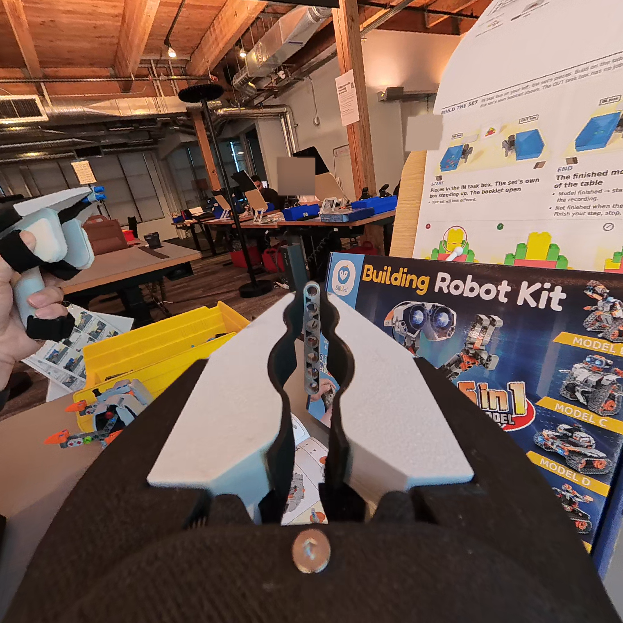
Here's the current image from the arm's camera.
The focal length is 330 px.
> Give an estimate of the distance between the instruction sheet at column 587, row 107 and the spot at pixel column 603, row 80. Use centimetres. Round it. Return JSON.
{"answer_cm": 2}
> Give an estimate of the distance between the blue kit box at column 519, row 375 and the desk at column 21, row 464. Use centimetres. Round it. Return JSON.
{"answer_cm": 69}
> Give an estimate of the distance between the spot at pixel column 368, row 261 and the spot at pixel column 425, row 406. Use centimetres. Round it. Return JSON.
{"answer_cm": 31}
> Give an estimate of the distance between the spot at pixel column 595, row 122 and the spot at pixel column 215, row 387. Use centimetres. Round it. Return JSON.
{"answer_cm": 36}
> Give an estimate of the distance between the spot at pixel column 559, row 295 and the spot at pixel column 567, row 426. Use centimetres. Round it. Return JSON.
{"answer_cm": 9}
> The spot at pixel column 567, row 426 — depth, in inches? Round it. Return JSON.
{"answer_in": 9}
